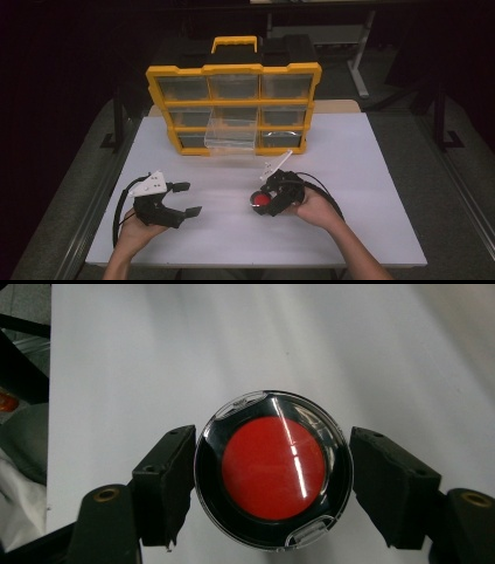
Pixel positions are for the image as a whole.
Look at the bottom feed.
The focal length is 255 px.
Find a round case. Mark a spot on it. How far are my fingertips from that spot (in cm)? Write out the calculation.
Where the fingertips would meet: pixel (267, 439), depth ~ 11.2 cm
Round case: pixel (272, 470), depth ~ 8.3 cm
Ahead = object depth - fingertip depth = 8.3 - 11.2 = -2.9 cm
Right of the fingertips ~ 0.0 cm
Down from the fingertips ~ 0.9 cm
Straight-line distance = sqrt(ahead**2 + right**2 + down**2) = sqrt((-2.9)**2 + 0.0**2 + 0.9**2) = 3.0 cm
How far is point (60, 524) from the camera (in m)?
0.147
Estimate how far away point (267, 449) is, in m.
0.084
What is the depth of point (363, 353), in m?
0.169
